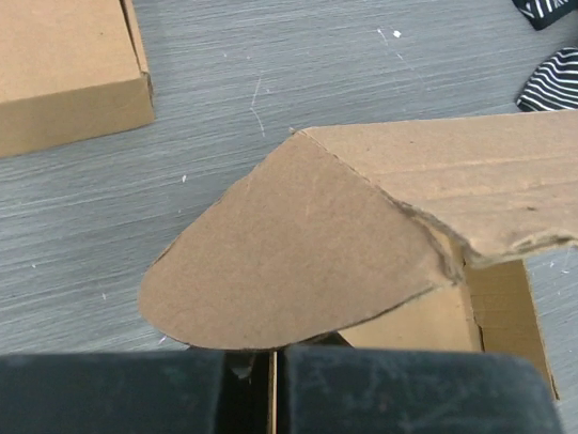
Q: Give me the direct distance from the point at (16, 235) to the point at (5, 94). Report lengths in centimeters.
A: About 10.4 cm.
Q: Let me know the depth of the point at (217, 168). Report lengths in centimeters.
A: About 35.7 cm.
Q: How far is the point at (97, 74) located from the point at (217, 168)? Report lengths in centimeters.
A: About 11.5 cm.
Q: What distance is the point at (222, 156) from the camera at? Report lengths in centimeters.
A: About 36.0 cm.
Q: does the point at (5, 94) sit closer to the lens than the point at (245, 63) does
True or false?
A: True.
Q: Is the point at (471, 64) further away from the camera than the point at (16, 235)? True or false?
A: True.
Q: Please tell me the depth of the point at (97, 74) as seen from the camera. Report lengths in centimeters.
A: About 28.4 cm.
